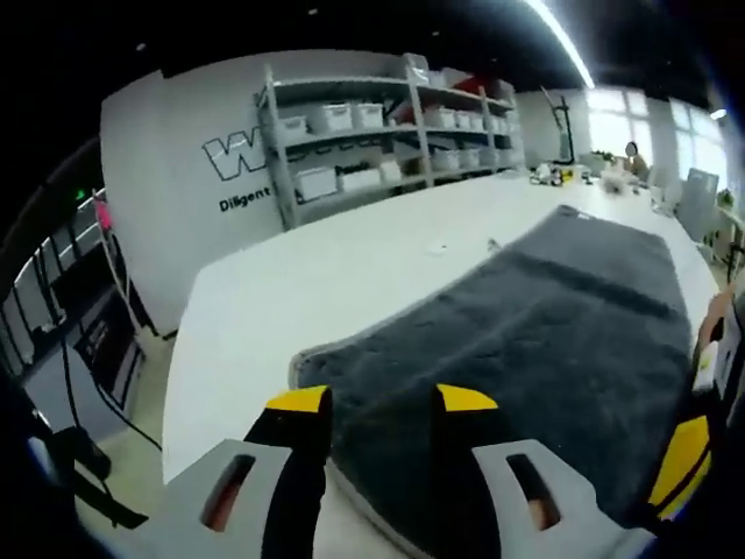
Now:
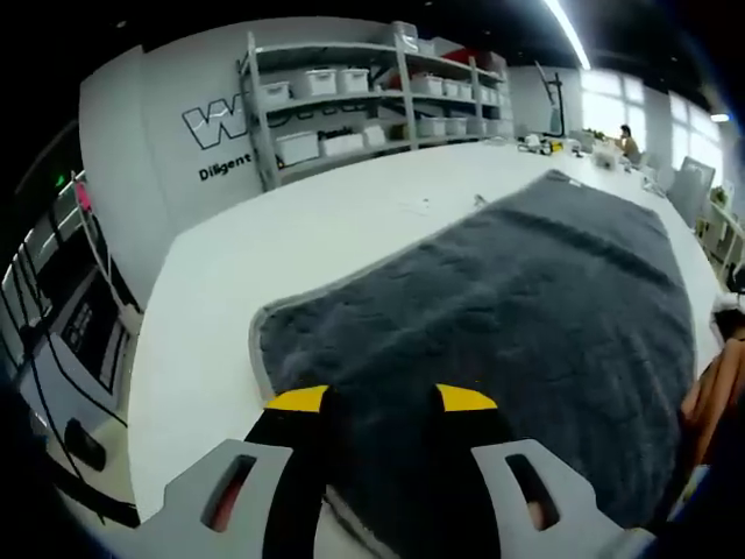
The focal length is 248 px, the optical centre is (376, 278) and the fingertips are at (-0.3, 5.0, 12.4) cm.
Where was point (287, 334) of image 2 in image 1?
[321, 376]
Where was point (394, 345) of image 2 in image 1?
[413, 387]
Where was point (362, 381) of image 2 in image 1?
[384, 415]
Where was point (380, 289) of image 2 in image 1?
[402, 337]
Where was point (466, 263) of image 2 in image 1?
[481, 312]
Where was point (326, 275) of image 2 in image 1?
[354, 323]
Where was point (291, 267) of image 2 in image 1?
[321, 313]
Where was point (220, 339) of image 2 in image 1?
[255, 379]
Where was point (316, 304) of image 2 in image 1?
[346, 351]
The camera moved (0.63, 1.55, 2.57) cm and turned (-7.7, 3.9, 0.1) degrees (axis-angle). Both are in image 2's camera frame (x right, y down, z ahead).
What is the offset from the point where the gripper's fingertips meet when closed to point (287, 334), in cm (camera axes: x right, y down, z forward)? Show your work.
In image 1: (321, 376)
Lens distortion: small
Without the rotation = (321, 376) rotated by (7.7, -3.9, -0.1) degrees = (306, 341)
Shift in x = 306 - 287 = 19 px
Pixels from centre = 306 - 376 = -70 px
Depth = (focal length × move right - pixels from centre × move ahead) / shift = (248 × 0.63 - (-70) × 2.57) / 19 = (156.24 - (-179.9)) / 19 = 336.14 / 19 = 17.7 cm
Right of the camera ≈ -6.8 cm
Down from the camera ≈ 4.2 cm
Offset = (right, down, depth) - fingertips = (-6.8, 4.2, 17.7) - (-0.3, 5.0, 12.4) = (-6.5, -0.8, 5.3) cm
If I closed now, would that point be between the fingertips? no
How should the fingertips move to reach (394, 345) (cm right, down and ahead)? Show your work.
In image 1: (413, 387)
Lens distortion: small
Without the rotation = (413, 387) rotated by (7.7, -3.9, -0.1) degrees = (395, 349)
Shift in y = 349 - 345 = 4 px, too small to triangulate
Estimated depth ≈ 15.0 cm
Right of the camera = (x - centre x) × depth / focal length = (394 - 376) × 15.0 / 248 = 1.1 cm
Down from the camera = (y - centre y) × depth / focal length = (345 - 278) × 15.0 / 248 = 4.1 cm
Offset = (right, down, depth) - fingertips = (1.1, 4.1, 15.0) - (-0.3, 5.0, 12.4) = (1.4, -0.9, 2.6) cm
If I closed now, would that point be between the fingertips? no
